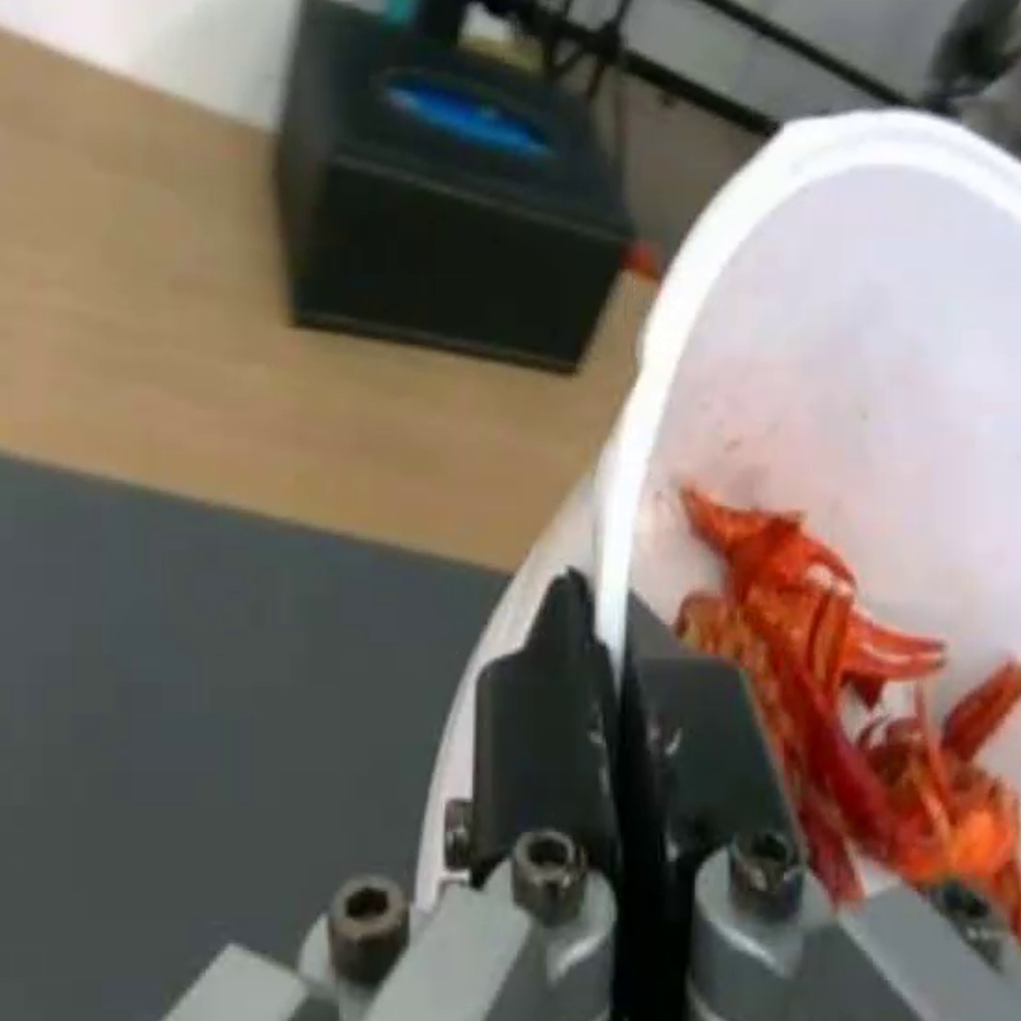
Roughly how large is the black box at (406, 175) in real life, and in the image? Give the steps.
True size ≈ 21.4 cm
Edge pixels: (276, 152), (627, 214)
Size in the image = sqrt((627 - 276)^2 + (214 - 152)^2) = 356 px
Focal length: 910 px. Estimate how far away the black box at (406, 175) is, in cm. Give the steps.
Depth = focal length * true size / size in the image = 910 * 21.4 / 356 = 54.7 cm
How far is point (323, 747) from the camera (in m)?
0.415
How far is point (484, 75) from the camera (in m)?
0.586
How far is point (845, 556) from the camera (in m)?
0.244
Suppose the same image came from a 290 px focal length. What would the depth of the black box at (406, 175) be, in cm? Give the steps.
Depth = focal length * true size / size in the image = 290 * 21.4 / 356 = 17.4 cm
